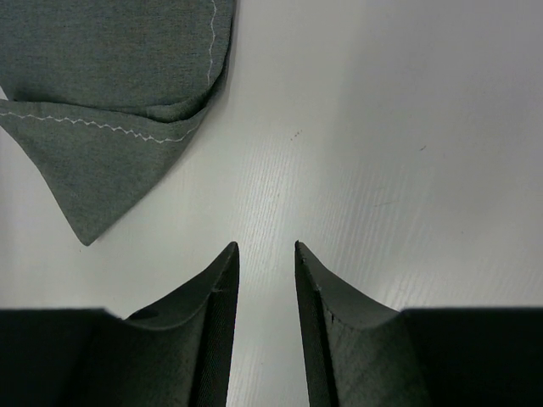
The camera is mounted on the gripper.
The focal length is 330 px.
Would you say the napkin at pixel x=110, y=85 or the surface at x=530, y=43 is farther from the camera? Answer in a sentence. The farther one is the napkin at pixel x=110, y=85.
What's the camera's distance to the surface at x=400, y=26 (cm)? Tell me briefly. 25.0 cm from the camera.
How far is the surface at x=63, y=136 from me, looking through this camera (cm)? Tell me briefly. About 40.7 cm from the camera.
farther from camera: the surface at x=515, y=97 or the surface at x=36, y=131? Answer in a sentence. My answer is the surface at x=36, y=131.
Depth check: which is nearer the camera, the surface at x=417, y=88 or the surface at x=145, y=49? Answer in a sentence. The closer one is the surface at x=417, y=88.
